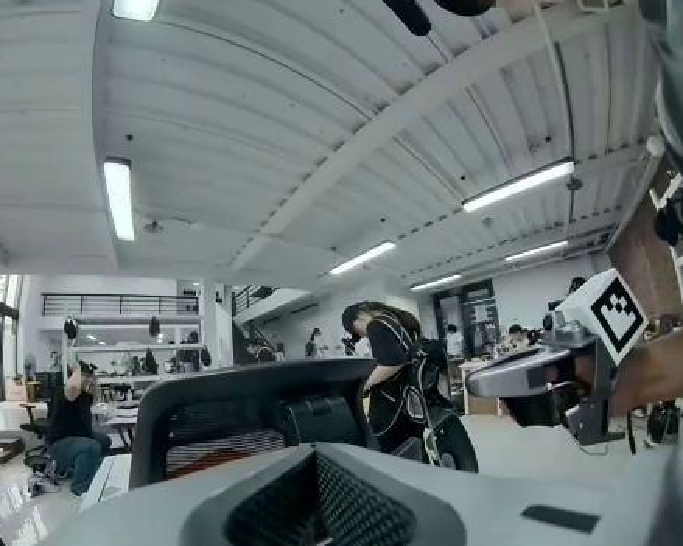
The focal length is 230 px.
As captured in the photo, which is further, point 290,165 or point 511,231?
point 511,231

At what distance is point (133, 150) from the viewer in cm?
144.8

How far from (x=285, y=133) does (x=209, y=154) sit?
2.222 feet

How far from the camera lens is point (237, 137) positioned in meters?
1.731

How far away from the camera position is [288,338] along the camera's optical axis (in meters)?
4.902

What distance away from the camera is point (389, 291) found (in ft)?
16.171

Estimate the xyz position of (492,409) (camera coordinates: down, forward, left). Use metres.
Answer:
(1.791, 2.696, -2.195)

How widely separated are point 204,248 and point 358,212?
2.305 metres

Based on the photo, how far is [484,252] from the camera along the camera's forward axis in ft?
15.128

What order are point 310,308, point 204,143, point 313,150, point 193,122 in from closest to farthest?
point 193,122
point 204,143
point 313,150
point 310,308

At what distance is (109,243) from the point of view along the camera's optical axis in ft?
7.162

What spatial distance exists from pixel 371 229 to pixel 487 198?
161.8 cm

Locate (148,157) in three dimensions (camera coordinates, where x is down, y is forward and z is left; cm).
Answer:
(-108.5, 158.5, 158.8)

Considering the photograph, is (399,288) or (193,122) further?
(399,288)

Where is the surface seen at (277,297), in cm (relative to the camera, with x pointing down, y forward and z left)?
(50.4, 479.5, 133.8)

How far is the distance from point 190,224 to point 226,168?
0.837m

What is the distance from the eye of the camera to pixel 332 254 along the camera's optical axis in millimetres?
4083

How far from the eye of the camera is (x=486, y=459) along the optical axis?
1607 millimetres

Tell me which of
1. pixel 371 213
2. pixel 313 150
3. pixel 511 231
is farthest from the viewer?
pixel 511 231

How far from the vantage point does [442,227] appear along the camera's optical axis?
3668 millimetres

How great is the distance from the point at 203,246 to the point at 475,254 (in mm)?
5061

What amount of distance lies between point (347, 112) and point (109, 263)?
3.873 meters
